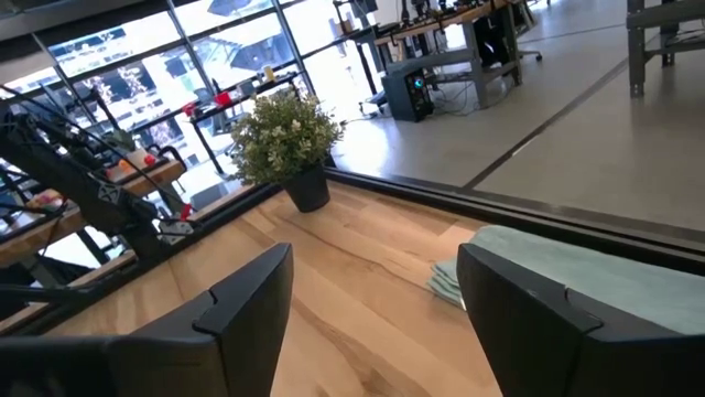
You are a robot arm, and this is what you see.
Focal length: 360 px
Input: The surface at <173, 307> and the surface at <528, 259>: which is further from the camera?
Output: surface at <173, 307>
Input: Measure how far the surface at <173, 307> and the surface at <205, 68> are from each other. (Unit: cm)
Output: 355.8
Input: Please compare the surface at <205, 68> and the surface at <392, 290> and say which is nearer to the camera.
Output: surface at <392, 290>
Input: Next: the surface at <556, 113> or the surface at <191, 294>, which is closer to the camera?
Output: surface at <191, 294>
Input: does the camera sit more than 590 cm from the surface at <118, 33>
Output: no
